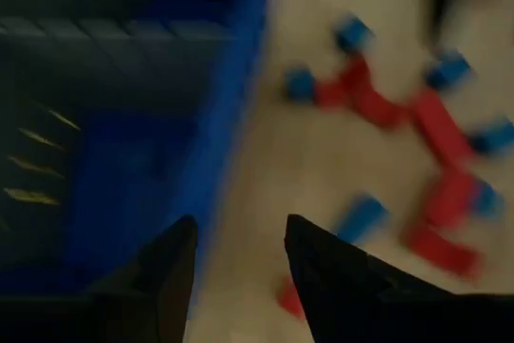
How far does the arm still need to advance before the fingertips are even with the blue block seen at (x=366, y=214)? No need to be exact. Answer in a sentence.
For the fingertips to be even with the blue block seen at (x=366, y=214), the arm must advance 20 cm.
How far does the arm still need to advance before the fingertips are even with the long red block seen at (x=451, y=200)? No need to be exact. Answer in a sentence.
For the fingertips to be even with the long red block seen at (x=451, y=200), the arm must advance 18 cm.
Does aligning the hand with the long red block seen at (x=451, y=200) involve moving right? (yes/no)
yes
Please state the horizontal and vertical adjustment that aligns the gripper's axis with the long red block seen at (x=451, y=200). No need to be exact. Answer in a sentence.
Aligning the claw with the long red block seen at (x=451, y=200) in gripper coordinates takes 22 cm right and 7 cm down.
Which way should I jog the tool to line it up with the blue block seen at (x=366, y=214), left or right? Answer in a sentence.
Measured against the claw, the blue block seen at (x=366, y=214) lies right.
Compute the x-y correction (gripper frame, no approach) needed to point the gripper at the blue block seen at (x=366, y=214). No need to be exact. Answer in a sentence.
The alignment correction needed for the blue block seen at (x=366, y=214) in gripper coordinates is 15 cm right and 10 cm down.
